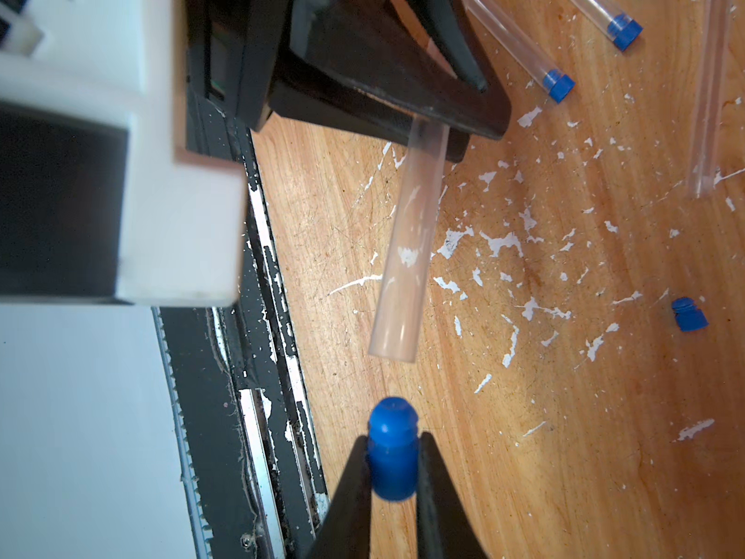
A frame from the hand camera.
Edge to edge, how wide is the blue stopper at (393, 439) (cm)? Just the number. 1.4
What is the distance between the camera and the blue stopper at (393, 439) (cm)? Just the number. 8.2
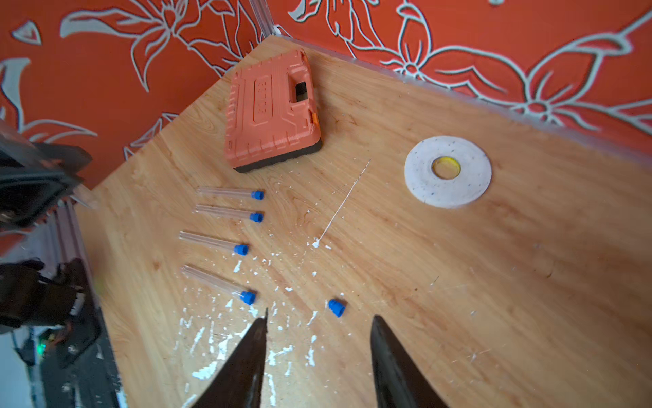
Edge to edge, how wide is the orange ribbed plastic tool case (cm)? Just the number. 18.8
What is the distance between the camera and the small bright blue plastic stopper at (241, 250) (cm)? Just the number. 38.8
